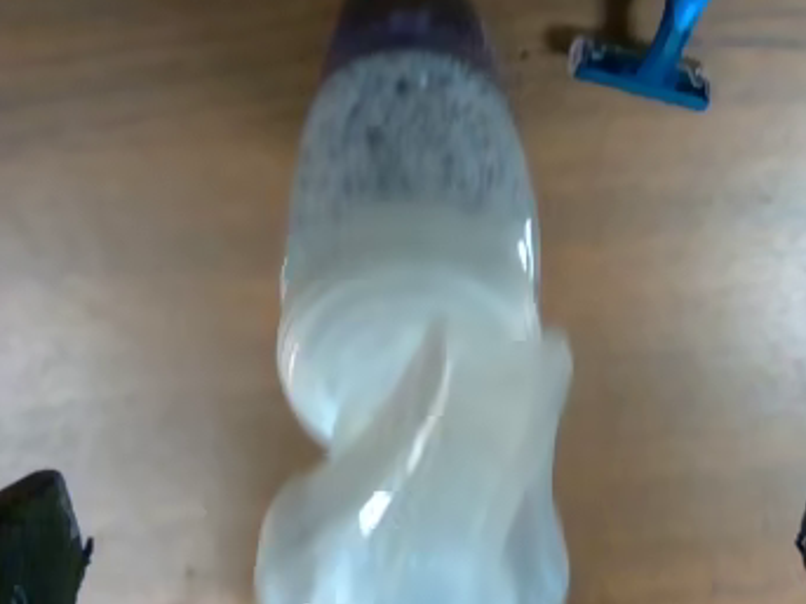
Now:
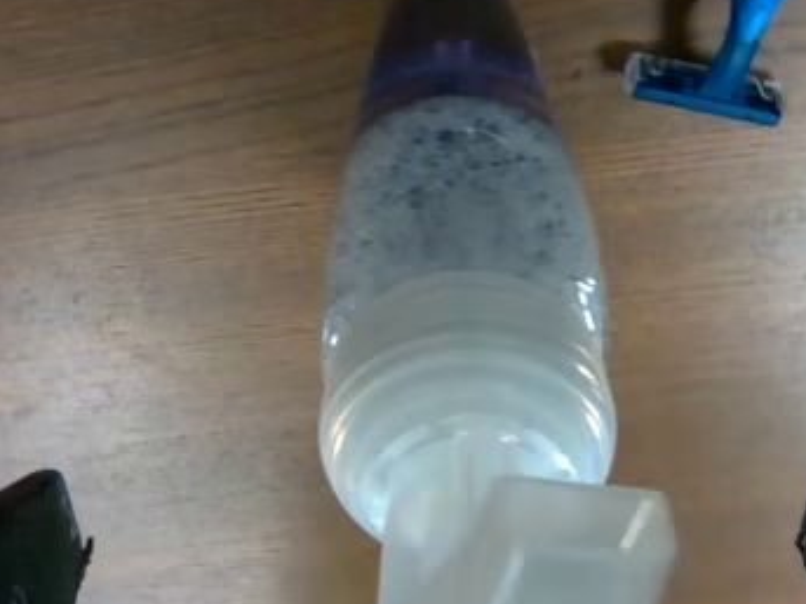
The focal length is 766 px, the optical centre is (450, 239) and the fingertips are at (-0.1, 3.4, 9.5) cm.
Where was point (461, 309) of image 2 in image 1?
[412, 236]
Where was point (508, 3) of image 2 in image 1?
out of view
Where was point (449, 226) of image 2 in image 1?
[402, 164]
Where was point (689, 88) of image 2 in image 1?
[627, 71]
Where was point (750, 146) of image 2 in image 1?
[681, 130]
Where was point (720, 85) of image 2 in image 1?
[654, 70]
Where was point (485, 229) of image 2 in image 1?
[433, 169]
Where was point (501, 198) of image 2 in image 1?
[449, 142]
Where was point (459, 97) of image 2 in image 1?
[415, 50]
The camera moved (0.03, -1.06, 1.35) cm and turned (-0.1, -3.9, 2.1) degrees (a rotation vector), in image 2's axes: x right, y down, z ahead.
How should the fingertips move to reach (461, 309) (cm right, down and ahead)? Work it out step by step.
Match in image 1: (412, 236)
Lens distortion: small
Without the rotation = (412, 236) rotated by (0.1, 3.9, -2.1) degrees = (464, 235)
Shift in y = 235 - 309 = -74 px
Pixels from centre = 235 - 239 = -4 px
Depth = (focal length * move down - pixels from centre * move ahead) / shift = (766 * (-1.06) - (-4) * 1.35) / (-74) = (-811.96 - (-5.4)) / (-74) = -806.56 / (-74) = 10.9 cm
Right of the camera = (x - centre x) * depth / focal length = (461 - 450) * 10.9 / 766 = 0.2 cm
Down from the camera = (y - centre y) * depth / focal length = (309 - 239) * 10.9 / 766 = 1.0 cm
From the fingertips = (right, down, depth) - fingertips = (0.2, 1.0, 10.9) - (-0.1, 3.4, 9.5) = (0.3, -2.4, 1.4) cm
Between the fingers? no
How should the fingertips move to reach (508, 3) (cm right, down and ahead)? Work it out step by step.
Match in image 1: out of view, so can't triangulate
Depth ≈ 19.6 cm
Right of the camera = (x - centre x) * depth / focal length = (508 - 450) * 19.6 / 766 = 1.5 cm
Down from the camera = (y - centre y) * depth / focal length = (3 - 239) * 19.6 / 766 = -6.0 cm
From the fingertips = (right, down, depth) - fingertips = (1.5, -6.0, 19.6) - (-0.1, 3.4, 9.5) = (1.6, -9.4, 10.1) cm
Between the fingers? no
